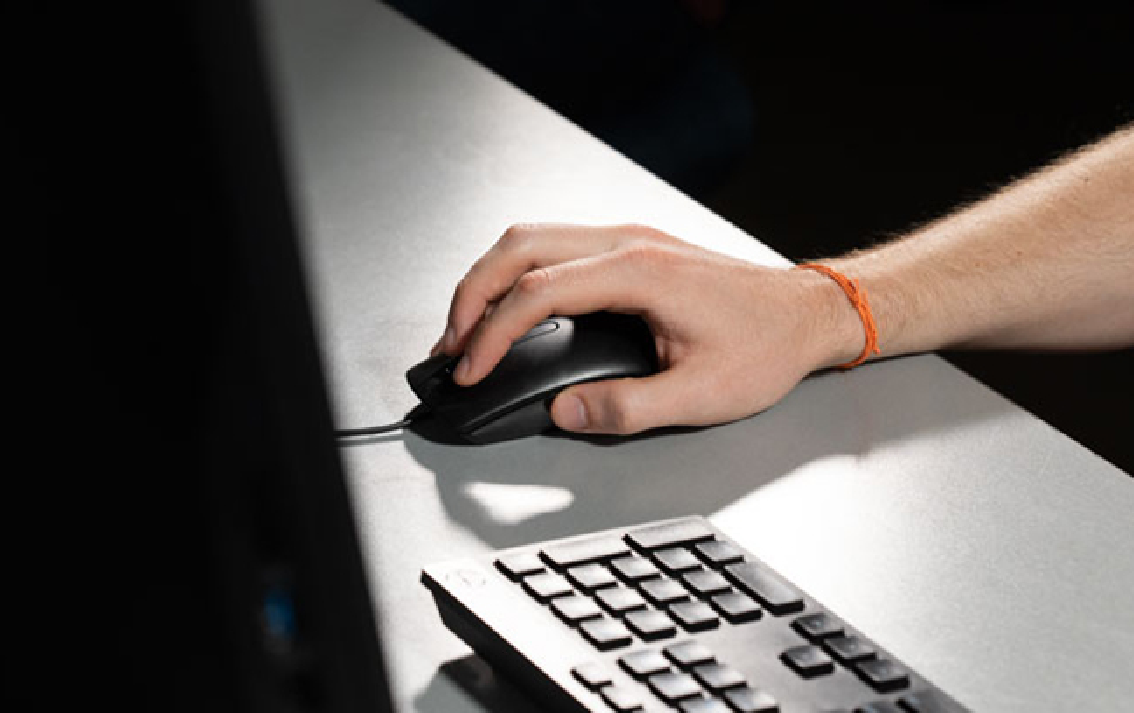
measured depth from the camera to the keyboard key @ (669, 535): 36 in
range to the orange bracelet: 45 in
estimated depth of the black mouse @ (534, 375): 41 in
